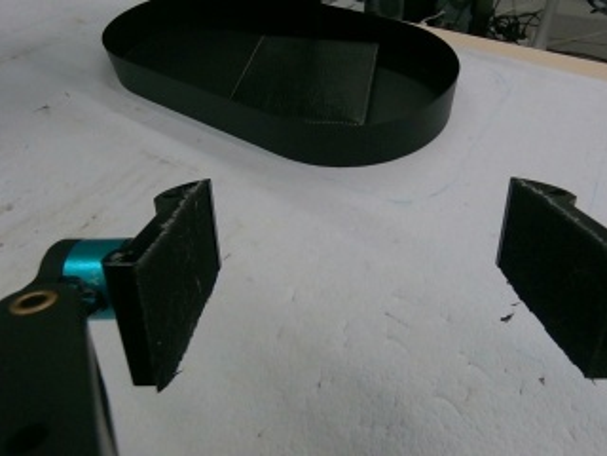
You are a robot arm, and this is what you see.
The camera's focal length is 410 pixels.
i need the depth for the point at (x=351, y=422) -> 15.1 centimetres.
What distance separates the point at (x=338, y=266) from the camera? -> 19.9 centimetres.
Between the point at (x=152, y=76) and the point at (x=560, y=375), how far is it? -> 29.8 centimetres.
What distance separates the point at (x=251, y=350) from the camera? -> 17.4 centimetres.
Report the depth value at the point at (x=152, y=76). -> 29.5 centimetres.
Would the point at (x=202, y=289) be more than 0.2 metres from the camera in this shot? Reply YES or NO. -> NO.
